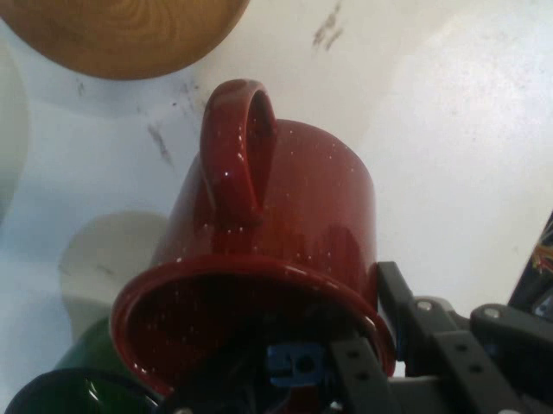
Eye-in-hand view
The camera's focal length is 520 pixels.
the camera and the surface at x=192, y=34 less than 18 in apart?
yes

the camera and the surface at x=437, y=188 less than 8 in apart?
no

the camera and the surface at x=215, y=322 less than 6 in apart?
no

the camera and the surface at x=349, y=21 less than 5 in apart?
no

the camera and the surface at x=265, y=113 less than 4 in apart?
no

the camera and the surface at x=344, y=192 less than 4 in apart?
no

